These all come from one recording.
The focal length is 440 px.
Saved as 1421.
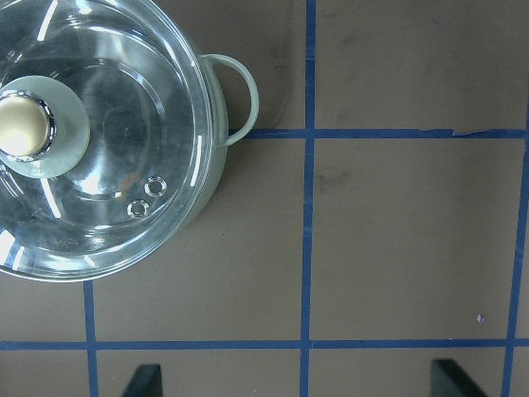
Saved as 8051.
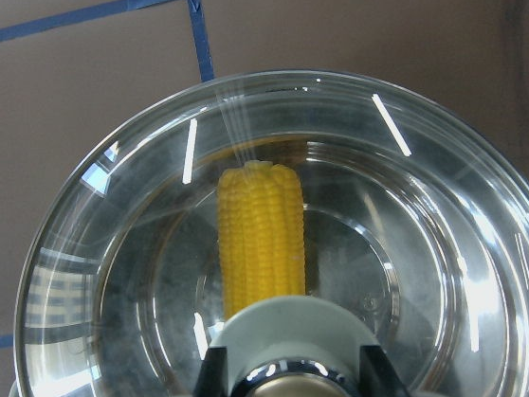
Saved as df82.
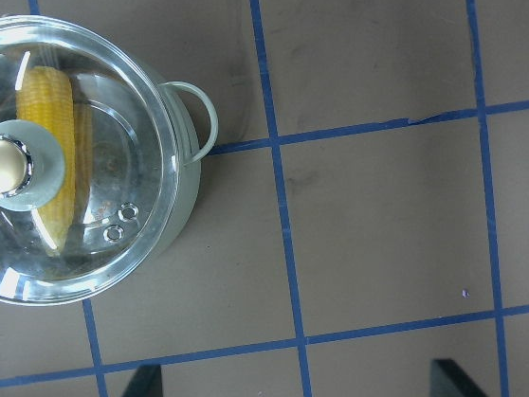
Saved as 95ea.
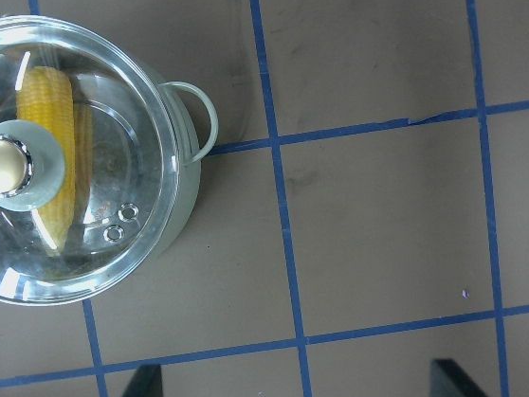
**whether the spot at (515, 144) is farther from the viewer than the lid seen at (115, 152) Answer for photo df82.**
Yep.

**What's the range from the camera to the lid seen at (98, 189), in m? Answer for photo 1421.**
That's 0.365 metres.

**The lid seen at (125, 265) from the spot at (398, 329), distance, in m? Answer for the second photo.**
~0.169 metres

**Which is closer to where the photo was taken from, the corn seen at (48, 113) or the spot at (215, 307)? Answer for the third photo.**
The corn seen at (48, 113), it seems.

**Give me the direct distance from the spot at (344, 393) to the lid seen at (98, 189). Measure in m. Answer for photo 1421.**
About 0.360 metres.

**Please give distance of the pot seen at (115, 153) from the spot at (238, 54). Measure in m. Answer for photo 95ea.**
Approximately 0.176 metres.

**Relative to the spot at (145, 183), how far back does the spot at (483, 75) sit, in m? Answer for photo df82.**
About 0.077 metres further away.

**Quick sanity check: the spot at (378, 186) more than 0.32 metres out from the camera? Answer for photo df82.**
Yep.

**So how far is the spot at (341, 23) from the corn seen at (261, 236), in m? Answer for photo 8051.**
My estimate is 0.179 metres.

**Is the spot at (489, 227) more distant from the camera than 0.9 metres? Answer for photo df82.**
Nope.

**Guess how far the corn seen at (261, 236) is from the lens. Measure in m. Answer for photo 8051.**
Approximately 0.234 metres.

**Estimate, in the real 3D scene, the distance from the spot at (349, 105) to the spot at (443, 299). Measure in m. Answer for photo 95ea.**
roughly 0.254 metres

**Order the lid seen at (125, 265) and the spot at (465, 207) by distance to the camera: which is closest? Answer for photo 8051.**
It looks like the spot at (465, 207) is nearer.

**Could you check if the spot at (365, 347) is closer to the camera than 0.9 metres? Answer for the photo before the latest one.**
Yep.

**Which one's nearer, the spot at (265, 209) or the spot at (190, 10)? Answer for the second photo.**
The spot at (265, 209) is closer.

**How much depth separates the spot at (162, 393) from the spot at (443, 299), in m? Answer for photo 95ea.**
It's 0.372 metres deeper.

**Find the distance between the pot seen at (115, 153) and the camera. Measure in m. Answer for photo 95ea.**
Maybe 0.417 metres.

